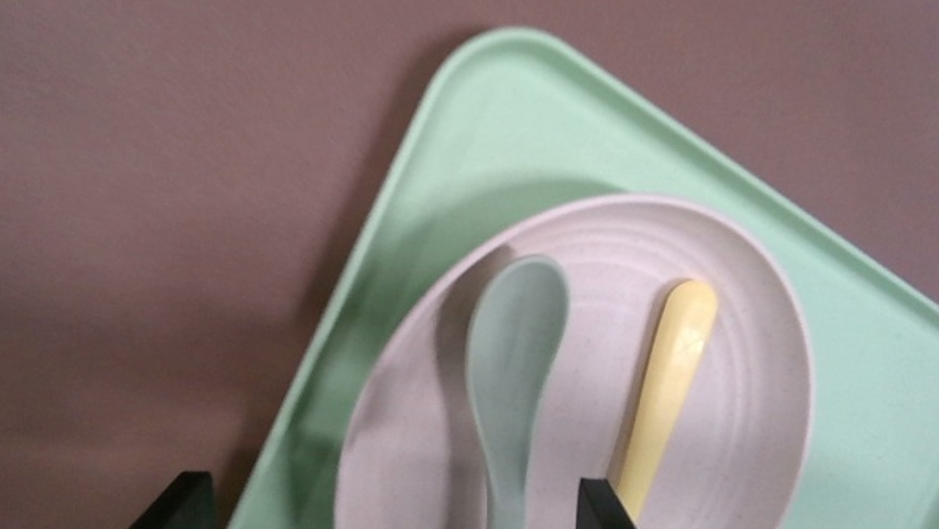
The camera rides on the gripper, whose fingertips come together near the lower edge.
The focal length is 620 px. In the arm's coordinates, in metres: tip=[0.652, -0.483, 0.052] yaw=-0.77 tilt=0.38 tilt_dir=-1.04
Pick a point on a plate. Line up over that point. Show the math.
Plate: pixel (409, 496)
Going straight down, the gripper lands at: (360, 452)
Gap right in the picture: about 0.018 m
Gap up in the picture: about -0.023 m
Picture right, in the arm's axes = (cos(yaw), sin(yaw)) = (cos(-0.77), sin(-0.77)) = (0.718, -0.696)
Picture up, in the arm's axes = (-sin(yaw), cos(yaw)) = (0.696, 0.718)
Move = gap right * picture right + gap up * picture up = 0.018 * (0.718, -0.696) + (-0.023) * (0.696, 0.718) = (-0.003, -0.029) m
New position = tip + move = (0.652, -0.483) + (-0.003, -0.029) = (0.649, -0.512) m
Distance to move = sqrt((-0.003)^2 + (-0.029)^2) = 0.029 m
Lined up before moving (within 0.02 m)? 0.029 >= 0.02, so no
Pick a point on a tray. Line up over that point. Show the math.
Tray: pixel (522, 129)
Going straight down, the gripper lands at: (360, 452)
Gap right in the picture: about 0.065 m
Gap up in the picture: about 0.102 m
Picture right, in the arm's axes = (cos(yaw), sin(yaw)) = (cos(-0.77), sin(-0.77)) = (0.718, -0.696)
Picture up, in the arm's axes = (-sin(yaw), cos(yaw)) = (0.696, 0.718)
Move = gap right * picture right + gap up * picture up = 0.065 * (0.718, -0.696) + 0.102 * (0.696, 0.718) = (0.118, 0.028) m
New position = tip + move = (0.652, -0.483) + (0.118, 0.028) = (0.770, -0.455) m
Distance to move = sqrt(0.118^2 + 0.028^2) = 0.121 m
Lined up before moving (within 0.02 m)? 0.121 >= 0.02, so no
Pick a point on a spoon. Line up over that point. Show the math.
Spoon: pixel (519, 316)
Going straight down, the gripper lands at: (360, 452)
Gap right in the picture: about 0.054 m
Gap up in the picture: about 0.040 m
Picture right, in the arm's axes = (cos(yaw), sin(yaw)) = (cos(-0.77), sin(-0.77)) = (0.718, -0.696)
Picture up, in the arm's axes = (-sin(yaw), cos(yaw)) = (0.696, 0.718)
Move = gap right * picture right + gap up * picture up = 0.054 * (0.718, -0.696) + 0.040 * (0.696, 0.718) = (0.067, -0.009) m
New position = tip + move = (0.652, -0.483) + (0.067, -0.009) = (0.719, -0.492) m
Distance to move = sqrt(0.067^2 + (-0.009)^2) = 0.068 m
Lined up before moving (within 0.02 m)? 0.068 >= 0.02, so no
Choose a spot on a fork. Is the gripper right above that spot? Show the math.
Fork: pixel (689, 311)
Going straight down, the gripper lands at: (360, 452)
Gap right in the picture: about 0.128 m
Gap up in the picture: about 0.035 m
Picture right, in the arm's axes = (cos(yaw), sin(yaw)) = (cos(-0.77), sin(-0.77)) = (0.718, -0.696)
Picture up, in the arm's axes = (-sin(yaw), cos(yaw)) = (0.696, 0.718)
Move = gap right * picture right + gap up * picture up = 0.128 * (0.718, -0.696) + 0.035 * (0.696, 0.718) = (0.116, -0.064) m
New position = tip + move = (0.652, -0.483) + (0.116, -0.064) = (0.768, -0.547) m
Distance to move = sqrt(0.116^2 + (-0.064)^2) = 0.132 m
Lined up (within 0.02 m)? 0.132 >= 0.02, so no
